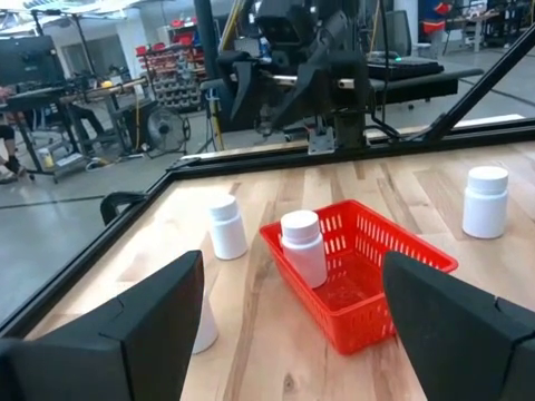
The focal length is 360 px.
The basket located at column 356, row 326 lands on which side, right or left, if the image is flipped top-to-bottom?
right

If the photo were rotated a quarter turn counterclockwise, would the basket located at column 356, row 326 end up nearer the top or bottom?
top

If I poke the bottle located at column 487, row 182 on its left side, will it slide toward the centre of the photo?
no

Using clock directions with 12 straight ahead, is the bottle located at column 487, row 182 nearer 3 o'clock or 9 o'clock for someone in front of the camera facing it?
9 o'clock

